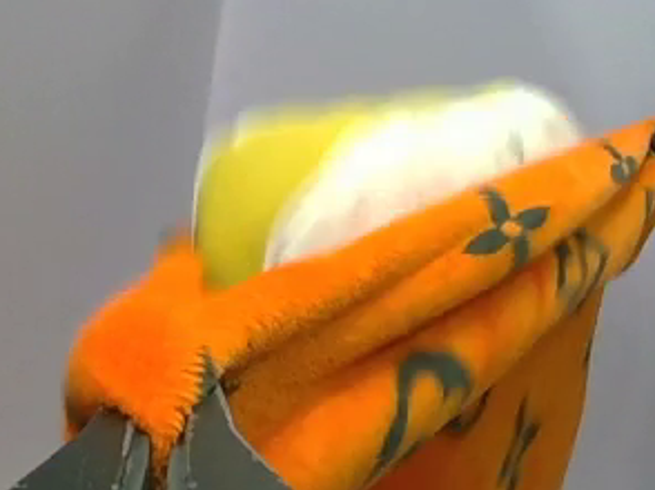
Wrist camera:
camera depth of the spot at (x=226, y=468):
92 mm.
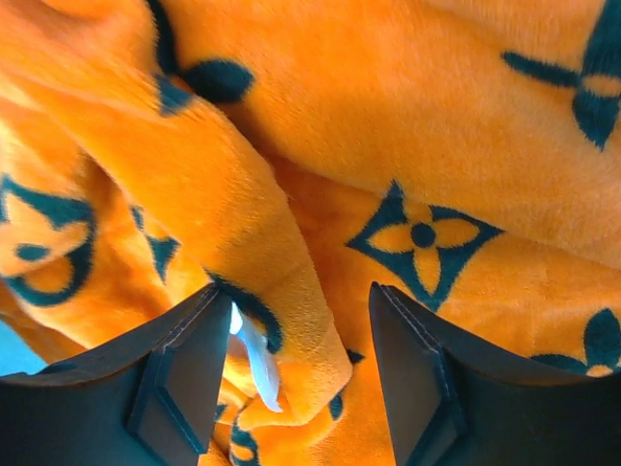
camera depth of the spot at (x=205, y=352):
112 mm.
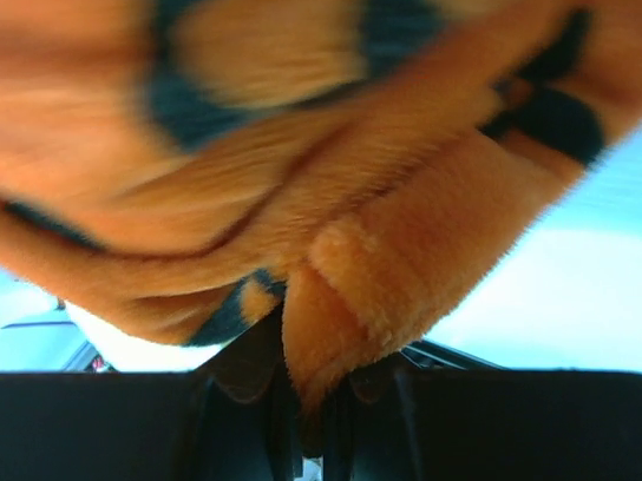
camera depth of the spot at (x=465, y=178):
80 mm.
